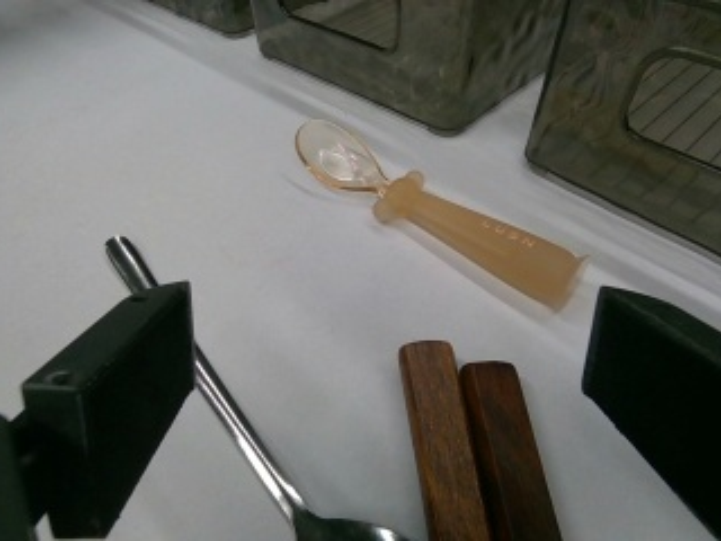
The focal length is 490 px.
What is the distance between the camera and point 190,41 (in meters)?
0.318

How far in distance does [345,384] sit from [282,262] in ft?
0.186

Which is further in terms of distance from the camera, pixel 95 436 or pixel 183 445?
pixel 183 445

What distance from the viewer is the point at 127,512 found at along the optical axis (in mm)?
127

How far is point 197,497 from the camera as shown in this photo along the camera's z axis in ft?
0.424

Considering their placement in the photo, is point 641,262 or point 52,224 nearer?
point 641,262

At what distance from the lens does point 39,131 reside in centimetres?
25.4

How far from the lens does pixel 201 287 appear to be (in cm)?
17.8

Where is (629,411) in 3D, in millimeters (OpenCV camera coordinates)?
(46, 24, 86)

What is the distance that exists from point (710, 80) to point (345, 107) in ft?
0.613

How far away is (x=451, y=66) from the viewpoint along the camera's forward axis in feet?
0.683

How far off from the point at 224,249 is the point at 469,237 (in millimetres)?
93

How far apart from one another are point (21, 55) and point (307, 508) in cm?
35.6

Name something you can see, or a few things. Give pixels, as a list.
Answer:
- metal utensil handle [206, 386]
- peach-handled clear spoon [449, 213]

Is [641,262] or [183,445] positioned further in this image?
[641,262]

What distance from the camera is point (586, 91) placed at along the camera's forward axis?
176mm

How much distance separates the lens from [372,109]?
0.253m

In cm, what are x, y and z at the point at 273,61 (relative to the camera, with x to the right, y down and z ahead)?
(-5.2, -12.5, 29.2)
